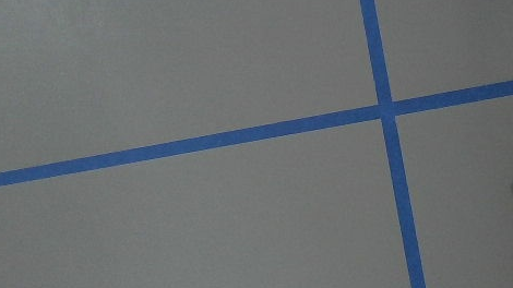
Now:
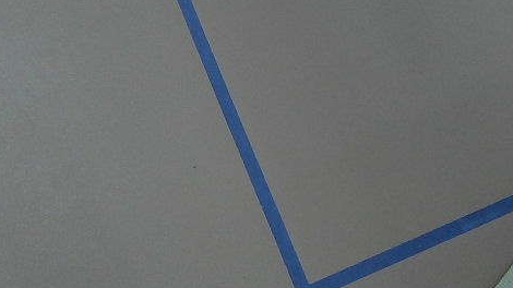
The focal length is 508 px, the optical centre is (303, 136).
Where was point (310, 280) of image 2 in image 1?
[394, 98]
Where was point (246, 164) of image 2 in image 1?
out of view
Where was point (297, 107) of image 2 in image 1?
out of view
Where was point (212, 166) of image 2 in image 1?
out of view
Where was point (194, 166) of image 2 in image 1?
out of view
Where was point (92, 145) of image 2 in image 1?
out of view
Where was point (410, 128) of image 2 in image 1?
out of view
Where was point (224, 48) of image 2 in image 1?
out of view
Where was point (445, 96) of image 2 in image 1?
out of view
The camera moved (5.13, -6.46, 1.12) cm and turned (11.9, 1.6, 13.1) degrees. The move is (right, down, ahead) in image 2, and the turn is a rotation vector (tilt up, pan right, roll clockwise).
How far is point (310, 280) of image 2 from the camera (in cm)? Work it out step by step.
Match in image 1: (394, 98)
Lens distortion: small
Corrected for the turn = (394, 98) rotated by (-11.9, -1.6, -13.1) degrees = (381, 185)
Disparity in y = 185 - 280 = -95 px
Pixels from centre = 185 - 136 = 49 px
Depth = (focal length * move down - pixels from centre * move ahead) / disparity = (508 * (-6.46) - 49 * 1.12) / (-95) = (-3281.68 - 54.88) / (-95) = -3336.56 / (-95) = 35.1 cm
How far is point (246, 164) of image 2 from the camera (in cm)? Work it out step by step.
Match in image 1: out of view, so can't triangulate
Estimated depth ~ 36.6 cm
